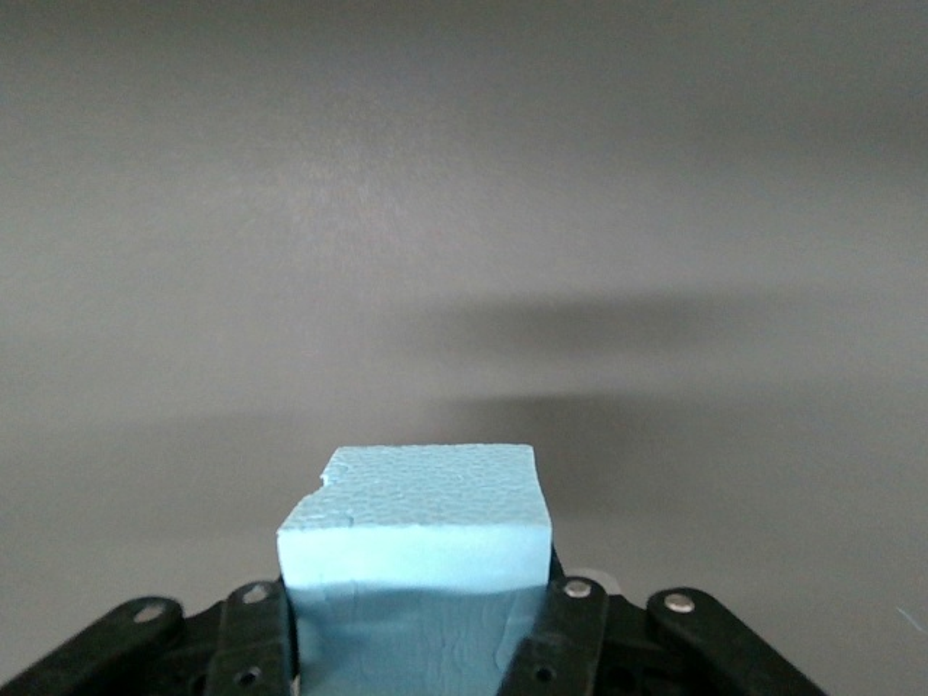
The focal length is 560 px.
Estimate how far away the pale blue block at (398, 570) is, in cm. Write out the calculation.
True size ~ 5.5 cm
Endpoints: (282, 570), (548, 570)
Size in pixels = 548 - 282 = 266 px
Depth = focal length * true size / size in pixels = 560 * 5.5 / 266 = 11.6 cm
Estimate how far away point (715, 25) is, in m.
0.267
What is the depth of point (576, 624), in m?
0.102
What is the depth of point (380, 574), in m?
0.114
